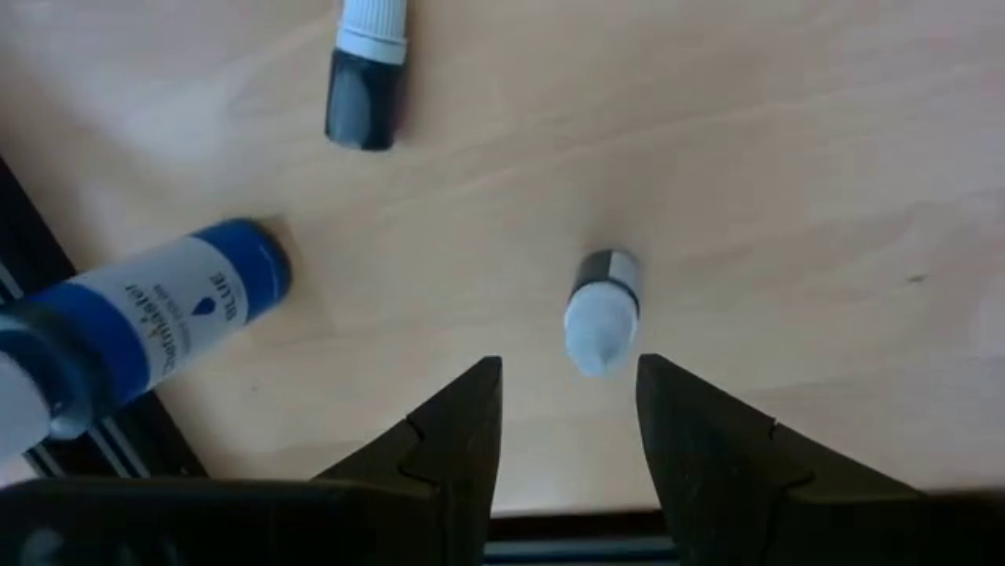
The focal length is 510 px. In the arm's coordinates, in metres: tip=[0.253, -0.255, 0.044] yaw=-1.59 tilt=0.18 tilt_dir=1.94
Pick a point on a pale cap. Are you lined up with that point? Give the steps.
Pale cap: pixel (605, 307)
Going straight down, the gripper lands at: (563, 313)
Error right in the image ≈ 0.011 m
Error up in the image ≈ 0.003 m
Image right, in the arm's axes = (cos(yaw), sin(yaw)) = (cos(-1.59), sin(-1.59)) = (-0.019, -1.000)
Image up, in the arm's axes = (-sin(yaw), cos(yaw)) = (1.000, -0.019)
Move = error right * image right + error up * image up = 0.011 * (-0.019, -1.000) + 0.003 * (1.000, -0.019) = (0.003, -0.011) m
New position = tip + move = (0.253, -0.255) + (0.003, -0.011) = (0.256, -0.266) m
Length of the move = sqrt(0.003^2 + (-0.011)^2) = 0.011 m
Lined up (within 0.02 m)? 0.011 < 0.02, so yes
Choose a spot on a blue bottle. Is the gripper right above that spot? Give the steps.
Blue bottle: pixel (157, 324)
Going straight down, the gripper lands at: (563, 313)
Error right in the image ≈ -0.101 m
Error up in the image ≈ 0.001 m
Image right, in the arm's axes = (cos(yaw), sin(yaw)) = (cos(-1.59), sin(-1.59)) = (-0.019, -1.000)
Image up, in the arm's axes = (-sin(yaw), cos(yaw)) = (1.000, -0.019)
Move = error right * image right + error up * image up = -0.101 * (-0.019, -1.000) + 0.001 * (1.000, -0.019) = (0.003, 0.101) m
New position = tip + move = (0.253, -0.255) + (0.003, 0.101) = (0.256, -0.154) m
Length of the move = sqrt(0.003^2 + 0.101^2) = 0.101 m
Lined up (within 0.02 m)? 0.101 >= 0.02, so no
